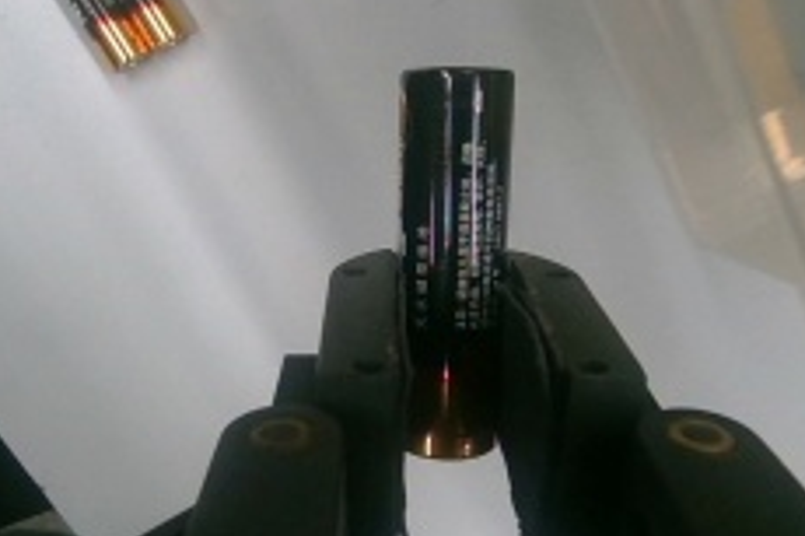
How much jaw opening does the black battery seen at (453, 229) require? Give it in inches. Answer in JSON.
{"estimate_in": 0.5}
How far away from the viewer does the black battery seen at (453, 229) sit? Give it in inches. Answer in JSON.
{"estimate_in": 3.9}
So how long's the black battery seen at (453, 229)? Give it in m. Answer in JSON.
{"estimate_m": 0.053}
